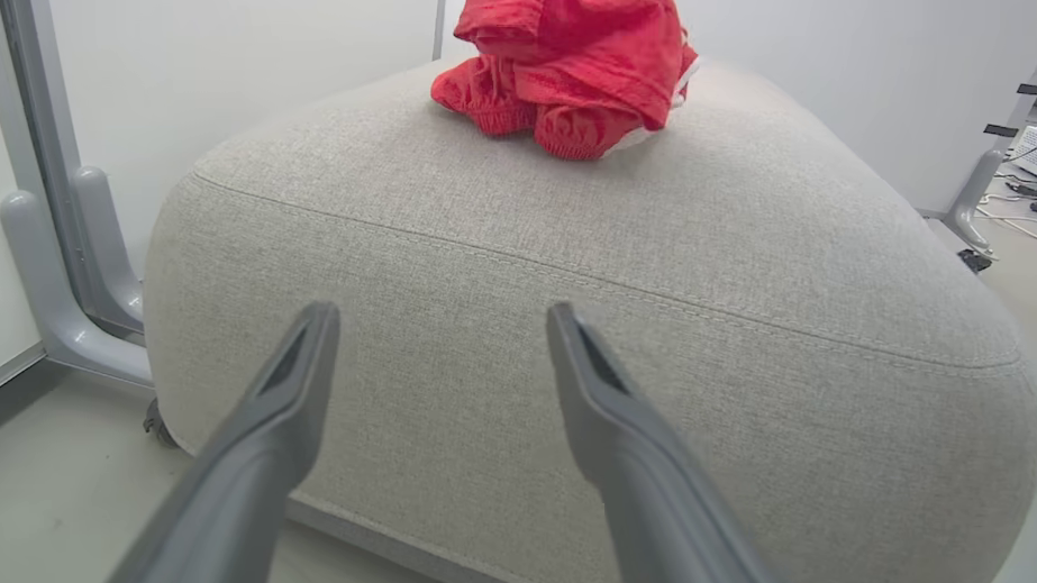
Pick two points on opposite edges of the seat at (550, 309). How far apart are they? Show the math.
True size ≈ 51.2 cm
Opposite edges: (194, 166), (1032, 503)
Size in the image = √((1032 − 194)² + (503 − 166)²) = 903 px
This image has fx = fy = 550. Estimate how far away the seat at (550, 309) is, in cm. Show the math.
Depth = focal length × true size ÷ size in the image = 550 × 51.2 ÷ 903 = 31.2 cm
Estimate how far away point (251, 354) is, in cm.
35.0
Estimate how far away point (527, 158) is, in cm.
35.4
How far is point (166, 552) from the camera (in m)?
0.06
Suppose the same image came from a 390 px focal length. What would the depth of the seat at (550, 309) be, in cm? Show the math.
Depth = focal length × true size ÷ size in the image = 390 × 51.2 ÷ 903 = 22.1 cm
